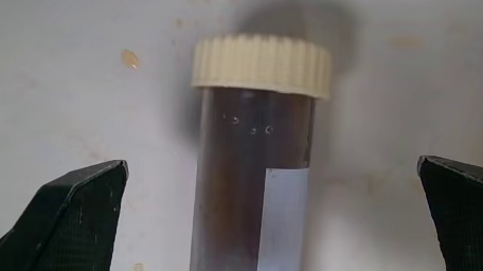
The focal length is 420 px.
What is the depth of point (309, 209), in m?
0.127
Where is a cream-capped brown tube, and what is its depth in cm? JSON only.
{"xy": [262, 83], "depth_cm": 9.9}
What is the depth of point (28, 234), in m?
0.064
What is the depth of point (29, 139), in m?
0.149
